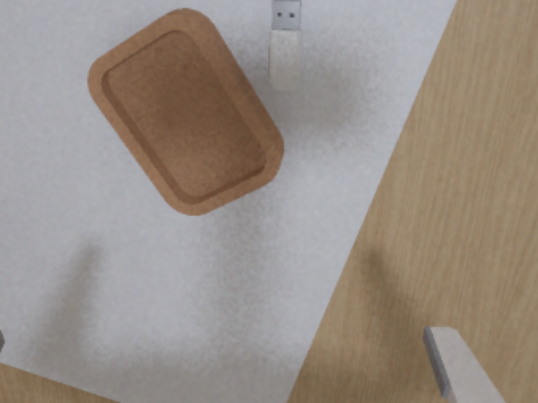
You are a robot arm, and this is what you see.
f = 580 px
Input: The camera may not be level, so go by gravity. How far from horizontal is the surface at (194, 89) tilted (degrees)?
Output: Approx. 0 deg
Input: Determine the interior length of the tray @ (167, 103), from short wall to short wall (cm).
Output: Approx. 7.6 centimetres
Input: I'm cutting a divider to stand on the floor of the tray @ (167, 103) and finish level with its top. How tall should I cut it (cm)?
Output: Approx. 0.9 centimetres
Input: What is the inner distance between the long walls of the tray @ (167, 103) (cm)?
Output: Approx. 5.2 centimetres
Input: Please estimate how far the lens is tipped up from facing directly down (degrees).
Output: Approx. 29 deg
